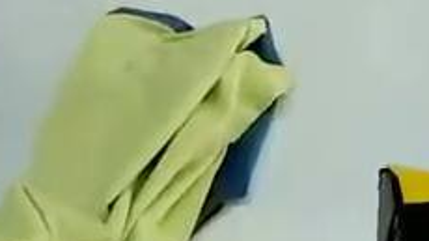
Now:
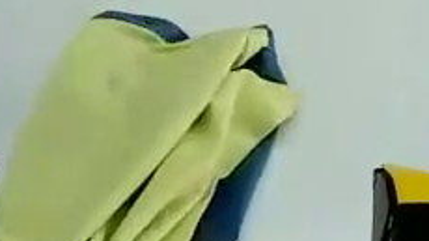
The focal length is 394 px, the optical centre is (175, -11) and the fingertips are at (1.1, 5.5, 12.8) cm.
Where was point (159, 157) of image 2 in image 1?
[176, 126]
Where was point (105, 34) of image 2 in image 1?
[120, 27]
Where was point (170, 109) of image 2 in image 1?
[184, 85]
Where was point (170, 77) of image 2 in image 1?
[181, 61]
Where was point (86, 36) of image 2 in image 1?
[102, 29]
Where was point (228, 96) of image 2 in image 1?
[234, 74]
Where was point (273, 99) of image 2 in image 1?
[272, 79]
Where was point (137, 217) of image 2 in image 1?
[159, 176]
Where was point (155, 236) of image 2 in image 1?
[176, 192]
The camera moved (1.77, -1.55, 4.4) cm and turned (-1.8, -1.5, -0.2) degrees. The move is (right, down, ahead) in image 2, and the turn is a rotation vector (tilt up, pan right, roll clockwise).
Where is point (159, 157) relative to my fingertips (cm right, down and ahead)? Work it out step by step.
In image 1: (176, 126)
Lens distortion: too large to triangulate
Depth ≈ 21.6 cm
Right of the camera ≈ -1.0 cm
Down from the camera ≈ 9.9 cm
From the fingertips = (right, down, depth) - fingertips = (-1.0, 9.9, 21.6) - (1.1, 5.5, 12.8) = (-2.1, 4.4, 8.8) cm
Between the fingers? no
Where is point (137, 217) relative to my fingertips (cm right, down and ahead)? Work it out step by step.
In image 1: (159, 176)
Lens distortion: too large to triangulate
Depth ≈ 19.4 cm
Right of the camera ≈ -2.2 cm
Down from the camera ≈ 12.8 cm
From the fingertips = (right, down, depth) - fingertips = (-2.2, 12.8, 19.4) - (1.1, 5.5, 12.8) = (-3.3, 7.3, 6.6) cm
Between the fingers? no
